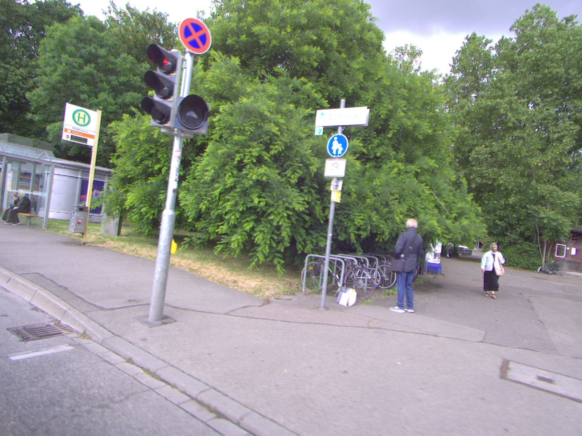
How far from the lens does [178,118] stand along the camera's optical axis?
14.2 ft

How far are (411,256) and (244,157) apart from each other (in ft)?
13.1

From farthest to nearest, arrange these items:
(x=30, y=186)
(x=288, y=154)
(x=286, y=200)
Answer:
1. (x=30, y=186)
2. (x=288, y=154)
3. (x=286, y=200)

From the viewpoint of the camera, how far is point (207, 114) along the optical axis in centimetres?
446

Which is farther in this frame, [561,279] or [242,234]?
[561,279]

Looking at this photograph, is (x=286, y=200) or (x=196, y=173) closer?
(x=286, y=200)

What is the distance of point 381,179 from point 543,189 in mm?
18669

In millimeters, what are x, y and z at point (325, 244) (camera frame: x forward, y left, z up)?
(8540, -816, -618)

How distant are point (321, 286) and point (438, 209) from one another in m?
4.92

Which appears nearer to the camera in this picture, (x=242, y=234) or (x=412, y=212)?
(x=242, y=234)

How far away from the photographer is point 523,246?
22.4 meters

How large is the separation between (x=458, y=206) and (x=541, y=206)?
15581mm

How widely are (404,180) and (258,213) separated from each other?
4512 millimetres

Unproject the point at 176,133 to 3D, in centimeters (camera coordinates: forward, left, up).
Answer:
(468, 145, 103)

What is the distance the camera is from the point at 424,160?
10.7 m

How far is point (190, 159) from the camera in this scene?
10.0 m

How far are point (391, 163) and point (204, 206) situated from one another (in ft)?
18.3

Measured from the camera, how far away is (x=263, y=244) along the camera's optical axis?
25.8 ft

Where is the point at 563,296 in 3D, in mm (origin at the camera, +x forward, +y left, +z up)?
(13335, -10662, -2945)

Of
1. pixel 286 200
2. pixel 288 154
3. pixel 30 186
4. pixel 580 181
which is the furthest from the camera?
pixel 580 181

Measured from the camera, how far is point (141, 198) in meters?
10.1

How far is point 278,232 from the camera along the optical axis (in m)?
7.78

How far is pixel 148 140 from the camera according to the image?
977cm
